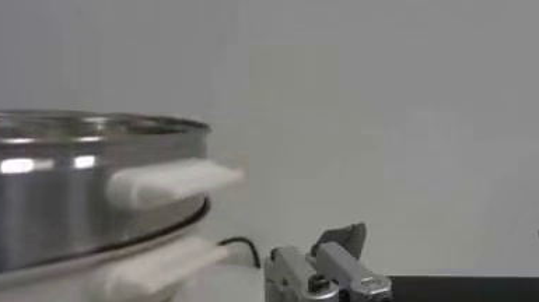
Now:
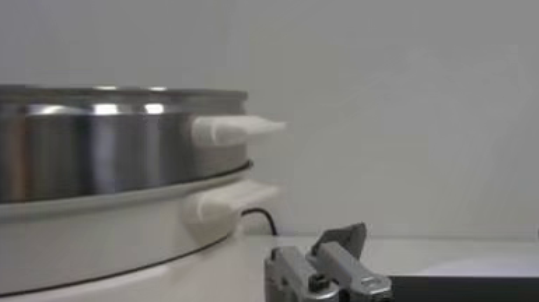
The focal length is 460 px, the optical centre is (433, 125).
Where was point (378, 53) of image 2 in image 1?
[384, 78]
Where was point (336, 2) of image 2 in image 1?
[343, 16]
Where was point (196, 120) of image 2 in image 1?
[114, 177]
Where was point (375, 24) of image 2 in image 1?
[384, 45]
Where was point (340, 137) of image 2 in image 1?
[336, 167]
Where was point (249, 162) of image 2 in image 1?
[203, 210]
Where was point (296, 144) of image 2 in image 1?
[288, 170]
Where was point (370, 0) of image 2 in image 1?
[380, 18]
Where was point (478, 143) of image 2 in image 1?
[488, 188]
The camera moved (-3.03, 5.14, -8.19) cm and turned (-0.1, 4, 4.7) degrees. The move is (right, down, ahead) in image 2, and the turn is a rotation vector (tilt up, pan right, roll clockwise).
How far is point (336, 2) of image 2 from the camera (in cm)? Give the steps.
In image 1: (343, 16)
Lens distortion: small
With the camera's turn undone = (343, 16) rotated by (0.1, -4, -4.7) degrees = (300, 22)
Shift in x = 300 - 336 = -36 px
Pixels from centre = 300 - 433 = -133 px
Depth = (focal length * move right - pixels from centre * move ahead) / shift = (460 * (-3.03) - (-133) * (-8.19)) / (-36) = (-1393.8 - 1089.27) / (-36) = -2483.07 / (-36) = 69.0 cm
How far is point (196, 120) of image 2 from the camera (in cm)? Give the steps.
In image 1: (114, 177)
Lens distortion: small
With the camera's turn undone = (114, 177) rotated by (0.1, -4, -4.7) degrees = (70, 208)
Shift in x = 70 - 196 = -126 px
Pixels from centre = 70 - 433 = -363 px
Depth = (focal length * move right - pixels from centre * move ahead) / shift = (460 * (-3.03) - (-363) * (-8.19)) / (-126) = (-1393.8 - 2972.97) / (-126) = -4366.77 / (-126) = 34.7 cm
